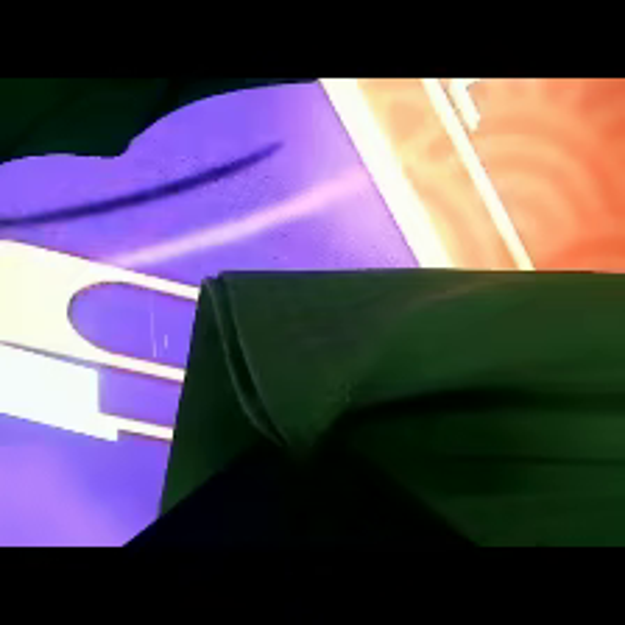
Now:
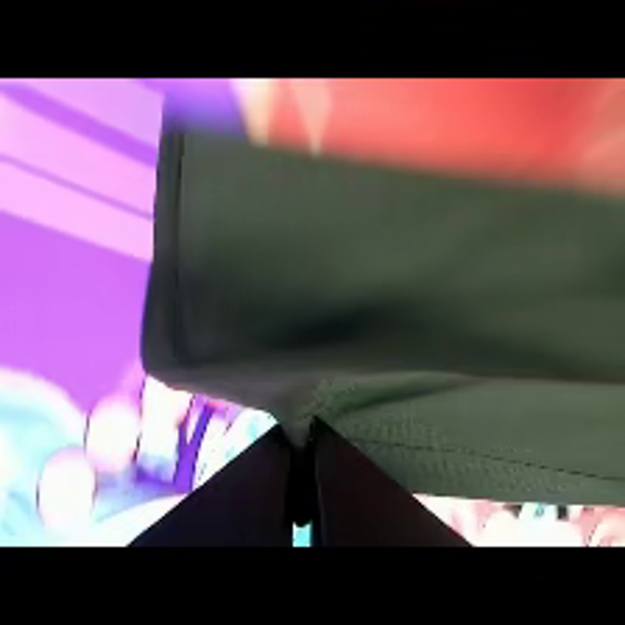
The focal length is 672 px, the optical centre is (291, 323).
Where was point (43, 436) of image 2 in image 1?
out of view
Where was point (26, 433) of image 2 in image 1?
out of view
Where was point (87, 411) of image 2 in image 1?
out of view
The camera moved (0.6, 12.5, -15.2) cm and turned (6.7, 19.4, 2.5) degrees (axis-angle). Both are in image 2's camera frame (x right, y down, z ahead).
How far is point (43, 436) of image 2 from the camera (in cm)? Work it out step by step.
In image 1: out of view, so can't triangulate
Depth by eye ≈ 37.7 cm
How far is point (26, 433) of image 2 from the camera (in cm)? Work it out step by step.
In image 1: out of view, so can't triangulate
Depth by eye ≈ 37.3 cm
